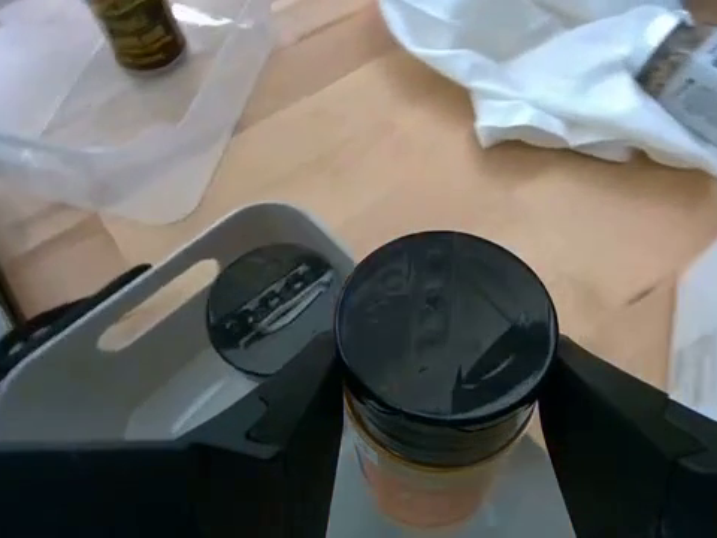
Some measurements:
> The black-capped orange spice jar at 445,359 is how far from the grey handled bin at 108,357? Use a full sentence.
distance from the grey handled bin at 108,357 to the black-capped orange spice jar at 445,359 is roughly 0.202 m
> How far back from the lens is the black-capped orange spice jar at 445,359? Use a full sentence.
The black-capped orange spice jar at 445,359 appears at a camera distance of 0.089 m.
> Depth of the grey handled bin at 108,357 from the viewer? Use a full sentence.
From the lens, the grey handled bin at 108,357 is about 0.237 m away.
> the depth at the point at 381,206? Use a full sentence.
The point at 381,206 lies at roughly 0.306 m from the camera.
> From where the camera sits, does the point at 460,257 lie nearer than the point at 666,220?
yes
